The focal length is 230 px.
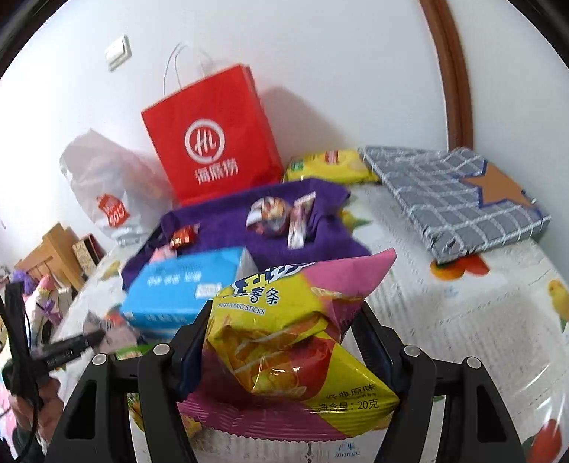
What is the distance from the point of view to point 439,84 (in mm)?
381

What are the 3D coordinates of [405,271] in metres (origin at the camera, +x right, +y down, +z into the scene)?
(0.132, 0.042, 0.223)

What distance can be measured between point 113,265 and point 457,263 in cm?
64.0

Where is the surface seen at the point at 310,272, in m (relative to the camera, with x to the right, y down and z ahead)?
(0.011, 0.017, 0.093)

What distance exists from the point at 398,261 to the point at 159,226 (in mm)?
442

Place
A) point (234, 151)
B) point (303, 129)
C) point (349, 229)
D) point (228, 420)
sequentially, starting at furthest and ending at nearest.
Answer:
point (303, 129) > point (234, 151) > point (349, 229) > point (228, 420)

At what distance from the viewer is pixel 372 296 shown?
0.212 meters

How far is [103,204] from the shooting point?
16.72 inches

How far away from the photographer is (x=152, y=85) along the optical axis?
421 mm

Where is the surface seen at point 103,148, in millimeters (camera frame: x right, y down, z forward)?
(-396, -189, 360)

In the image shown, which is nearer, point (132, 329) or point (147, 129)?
point (132, 329)

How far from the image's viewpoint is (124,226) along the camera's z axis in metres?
0.460

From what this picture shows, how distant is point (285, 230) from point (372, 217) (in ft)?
0.424

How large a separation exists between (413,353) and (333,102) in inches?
20.18

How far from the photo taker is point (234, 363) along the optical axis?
0.231 ft

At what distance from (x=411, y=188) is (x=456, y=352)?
228 mm

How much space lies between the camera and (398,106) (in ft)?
1.423

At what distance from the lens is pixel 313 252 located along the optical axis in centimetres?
24.6

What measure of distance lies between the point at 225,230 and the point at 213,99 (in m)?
0.238

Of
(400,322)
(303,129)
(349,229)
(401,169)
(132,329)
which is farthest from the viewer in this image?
(303,129)

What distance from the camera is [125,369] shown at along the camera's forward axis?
58mm

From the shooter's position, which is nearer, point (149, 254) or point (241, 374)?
point (241, 374)

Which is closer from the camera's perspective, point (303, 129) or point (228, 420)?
point (228, 420)
